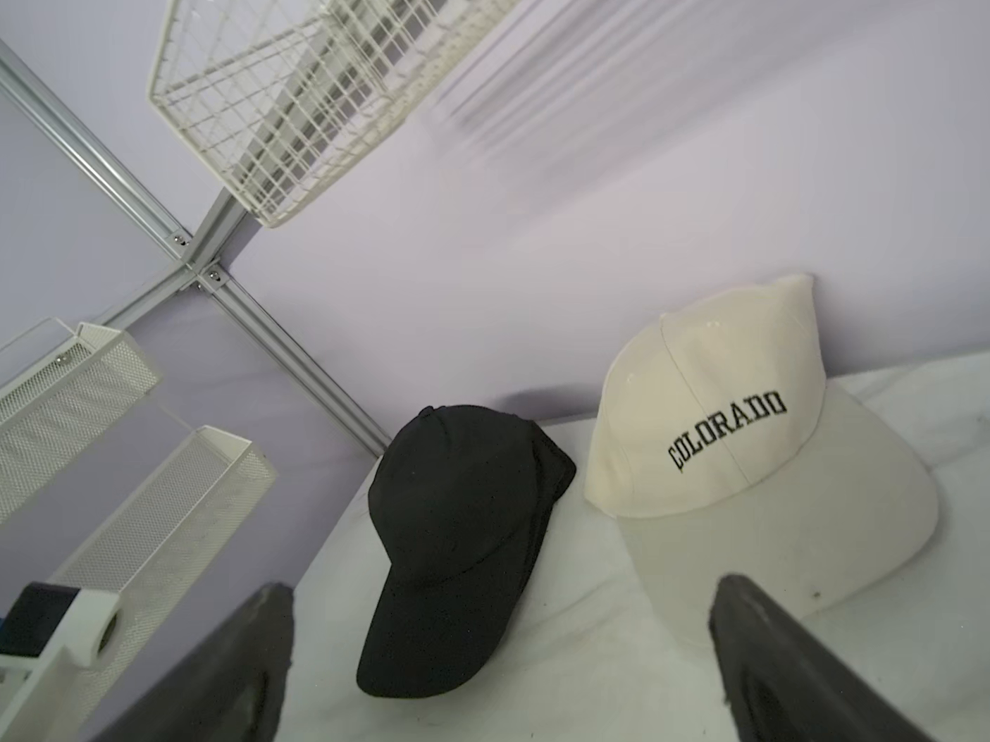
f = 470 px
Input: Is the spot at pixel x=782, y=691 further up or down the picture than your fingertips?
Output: down
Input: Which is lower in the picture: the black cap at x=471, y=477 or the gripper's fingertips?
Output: the gripper's fingertips
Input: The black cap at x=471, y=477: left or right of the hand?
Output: left
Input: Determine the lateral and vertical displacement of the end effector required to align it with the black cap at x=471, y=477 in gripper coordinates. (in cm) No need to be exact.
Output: 2 to the left and 18 down
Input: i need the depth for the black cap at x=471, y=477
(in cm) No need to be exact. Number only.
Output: 39
